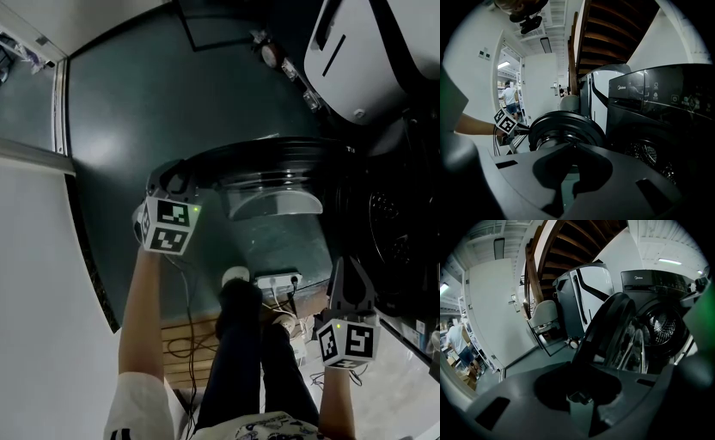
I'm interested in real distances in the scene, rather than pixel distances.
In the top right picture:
### how far pixel (x=568, y=61) from pixel (x=600, y=108)
Reply in plain English.
I get 3.20 m.

### What distance separates pixel (x=568, y=61) from the camera? Reply in plain English.
I'd estimate 2.66 m.

### Would pixel (x=552, y=96) be farther from the viewpoint than pixel (x=612, y=128)? Return a boolean.
true

### How much is the distance from pixel (x=552, y=96) to pixel (x=526, y=70)? Reply in plain English.
approx 0.98 m

### Checking: how far is pixel (x=584, y=115) from my camera right now? Reply in plain English.
0.94 m or so.

### Is pixel (x=526, y=70) or is pixel (x=525, y=117) the farther one from the camera? Reply in plain English.
Pixel (x=525, y=117), it's more distant.

### how far pixel (x=612, y=128) from pixel (x=525, y=117)
Reply in plain English.
Around 2.46 m, point to point.

